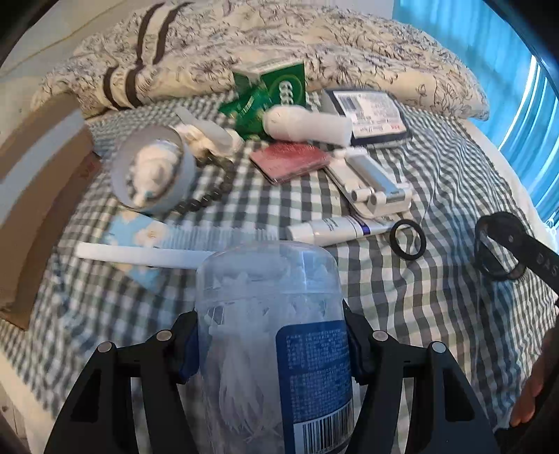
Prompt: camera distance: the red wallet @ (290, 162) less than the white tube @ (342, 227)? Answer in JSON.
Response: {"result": false}

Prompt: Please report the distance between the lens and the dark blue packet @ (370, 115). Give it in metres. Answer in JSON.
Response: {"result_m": 0.208}

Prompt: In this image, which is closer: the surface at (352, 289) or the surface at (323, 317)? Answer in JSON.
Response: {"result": "surface at (323, 317)"}

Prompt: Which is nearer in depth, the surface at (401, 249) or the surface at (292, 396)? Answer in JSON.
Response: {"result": "surface at (292, 396)"}

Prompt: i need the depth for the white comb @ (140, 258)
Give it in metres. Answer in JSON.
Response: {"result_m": 0.139}

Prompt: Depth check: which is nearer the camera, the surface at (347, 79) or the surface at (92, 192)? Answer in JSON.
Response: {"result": "surface at (92, 192)"}

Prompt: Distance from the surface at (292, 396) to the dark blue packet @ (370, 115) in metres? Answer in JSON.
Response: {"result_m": 0.275}

